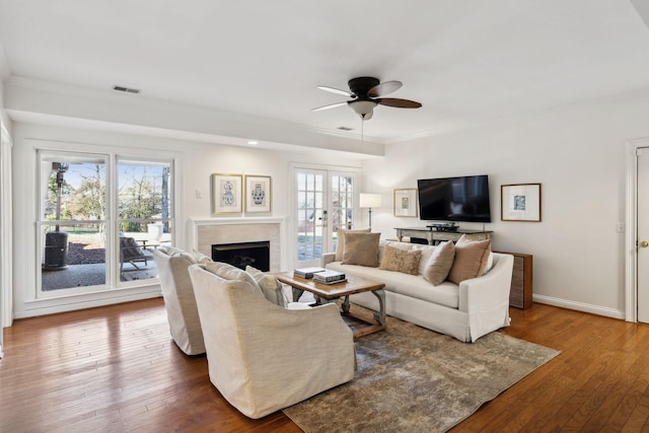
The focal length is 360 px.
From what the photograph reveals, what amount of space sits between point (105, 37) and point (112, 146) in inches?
91.1

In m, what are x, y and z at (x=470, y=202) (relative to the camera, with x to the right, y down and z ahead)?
(2.20, -0.21, 5.38)

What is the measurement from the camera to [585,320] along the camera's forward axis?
13.2 feet

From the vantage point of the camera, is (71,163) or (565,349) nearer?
(565,349)

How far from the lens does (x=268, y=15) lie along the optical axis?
2352 millimetres

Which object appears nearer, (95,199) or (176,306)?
(176,306)

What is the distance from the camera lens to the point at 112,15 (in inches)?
93.1

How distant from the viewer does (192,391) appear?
2533mm

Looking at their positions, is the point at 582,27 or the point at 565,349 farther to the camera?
the point at 565,349

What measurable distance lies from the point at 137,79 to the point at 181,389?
9.55ft

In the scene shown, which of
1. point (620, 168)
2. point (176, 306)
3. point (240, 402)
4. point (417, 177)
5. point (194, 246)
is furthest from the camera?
point (417, 177)

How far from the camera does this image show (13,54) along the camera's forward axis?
9.63 feet

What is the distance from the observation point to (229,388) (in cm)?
232

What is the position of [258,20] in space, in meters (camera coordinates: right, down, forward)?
(-0.45, -1.33, 2.41)

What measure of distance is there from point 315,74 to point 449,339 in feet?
9.33

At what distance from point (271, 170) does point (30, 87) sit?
326 cm

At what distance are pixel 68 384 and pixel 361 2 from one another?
3.36m

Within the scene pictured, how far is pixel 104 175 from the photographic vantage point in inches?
184

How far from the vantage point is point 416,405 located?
234 centimetres

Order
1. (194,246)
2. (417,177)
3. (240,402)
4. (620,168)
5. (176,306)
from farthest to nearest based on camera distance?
(417,177)
(194,246)
(620,168)
(176,306)
(240,402)

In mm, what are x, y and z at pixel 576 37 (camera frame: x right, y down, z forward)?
(1860, -1325, 2627)

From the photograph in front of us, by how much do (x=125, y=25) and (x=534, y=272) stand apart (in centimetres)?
522

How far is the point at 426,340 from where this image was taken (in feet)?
11.2
